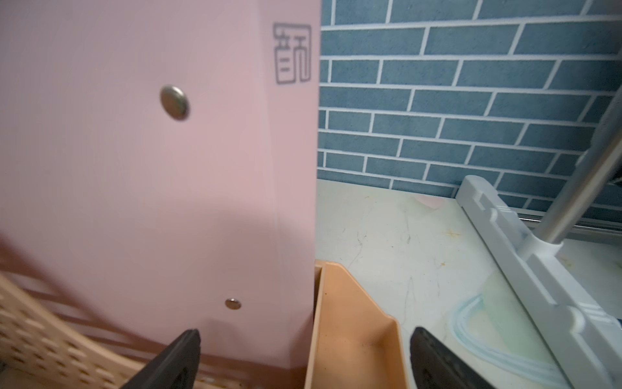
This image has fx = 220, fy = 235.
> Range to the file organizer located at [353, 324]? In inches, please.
around 7.4 in
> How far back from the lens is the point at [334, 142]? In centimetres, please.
around 47.3 cm
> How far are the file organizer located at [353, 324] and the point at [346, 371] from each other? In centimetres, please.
around 3.5 cm
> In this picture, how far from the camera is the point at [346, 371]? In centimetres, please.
around 18.1 cm
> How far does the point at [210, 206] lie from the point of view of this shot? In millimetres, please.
around 78 mm
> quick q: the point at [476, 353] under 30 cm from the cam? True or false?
true
